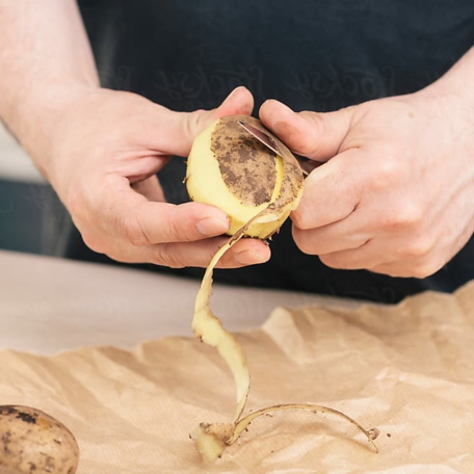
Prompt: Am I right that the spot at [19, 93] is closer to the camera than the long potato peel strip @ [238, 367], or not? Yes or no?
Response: No.

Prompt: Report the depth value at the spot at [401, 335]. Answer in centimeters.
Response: 97.8 centimeters.

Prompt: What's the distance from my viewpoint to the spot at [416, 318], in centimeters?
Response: 100.5 centimeters.

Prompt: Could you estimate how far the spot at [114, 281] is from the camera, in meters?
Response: 1.092 meters.

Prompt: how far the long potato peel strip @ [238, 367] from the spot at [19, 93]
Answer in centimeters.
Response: 30.9 centimeters.

